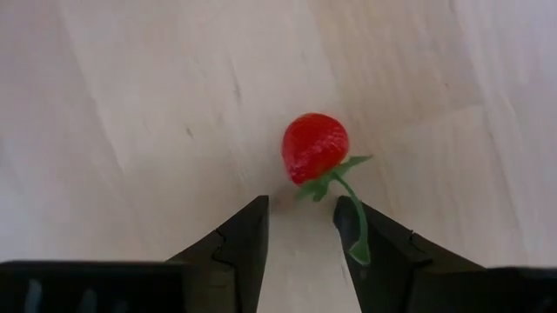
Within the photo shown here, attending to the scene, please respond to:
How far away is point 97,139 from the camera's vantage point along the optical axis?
0.111 m

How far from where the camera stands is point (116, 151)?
11.1 cm

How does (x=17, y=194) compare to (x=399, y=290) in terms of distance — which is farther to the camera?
(x=17, y=194)

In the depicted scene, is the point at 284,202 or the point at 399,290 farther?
the point at 284,202

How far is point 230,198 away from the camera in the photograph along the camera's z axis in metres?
0.107

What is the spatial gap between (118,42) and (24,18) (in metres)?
0.040

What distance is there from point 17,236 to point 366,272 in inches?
5.57

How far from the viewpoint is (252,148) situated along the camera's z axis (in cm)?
10.5

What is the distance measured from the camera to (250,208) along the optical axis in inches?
3.56

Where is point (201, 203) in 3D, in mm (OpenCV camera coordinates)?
(-31, 17, 108)

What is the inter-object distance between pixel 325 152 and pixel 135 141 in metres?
0.074

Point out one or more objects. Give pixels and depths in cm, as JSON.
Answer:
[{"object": "strawberry", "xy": [314, 145], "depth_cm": 8.5}, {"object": "tabletop", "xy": [130, 113], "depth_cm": 10.9}]

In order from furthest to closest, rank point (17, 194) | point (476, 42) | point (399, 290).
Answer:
point (17, 194) → point (476, 42) → point (399, 290)

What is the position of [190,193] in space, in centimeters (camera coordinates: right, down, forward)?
(-3.5, 1.3, 10.9)

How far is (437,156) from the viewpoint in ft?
0.320

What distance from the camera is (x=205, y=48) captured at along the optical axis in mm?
104

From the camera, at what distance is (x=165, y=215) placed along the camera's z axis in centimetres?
11.0

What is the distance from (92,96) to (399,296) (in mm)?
124
